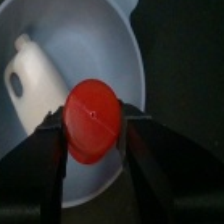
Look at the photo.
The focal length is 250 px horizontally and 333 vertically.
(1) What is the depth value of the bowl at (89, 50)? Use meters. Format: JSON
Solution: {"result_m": 0.218}
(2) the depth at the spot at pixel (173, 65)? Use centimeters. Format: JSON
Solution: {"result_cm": 24.4}
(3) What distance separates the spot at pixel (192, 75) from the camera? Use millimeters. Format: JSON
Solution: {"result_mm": 248}
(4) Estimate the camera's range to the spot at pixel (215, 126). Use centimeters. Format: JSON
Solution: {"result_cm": 25.8}
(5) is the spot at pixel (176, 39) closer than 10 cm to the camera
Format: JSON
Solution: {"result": false}
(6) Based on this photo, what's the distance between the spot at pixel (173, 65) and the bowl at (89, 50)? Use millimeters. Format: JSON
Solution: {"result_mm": 81}
